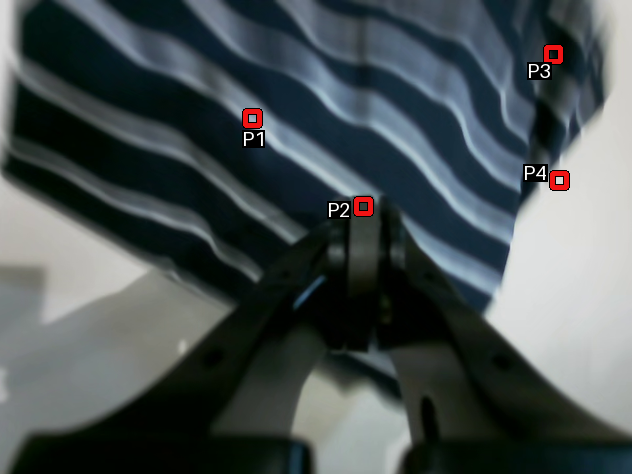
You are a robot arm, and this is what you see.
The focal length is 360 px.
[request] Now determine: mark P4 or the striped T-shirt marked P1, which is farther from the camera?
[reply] Mark P4
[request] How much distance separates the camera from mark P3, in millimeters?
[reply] 256 mm
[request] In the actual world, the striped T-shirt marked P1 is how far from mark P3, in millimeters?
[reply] 239 mm
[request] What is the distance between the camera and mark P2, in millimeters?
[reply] 106 mm
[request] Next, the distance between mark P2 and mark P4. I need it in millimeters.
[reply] 249 mm
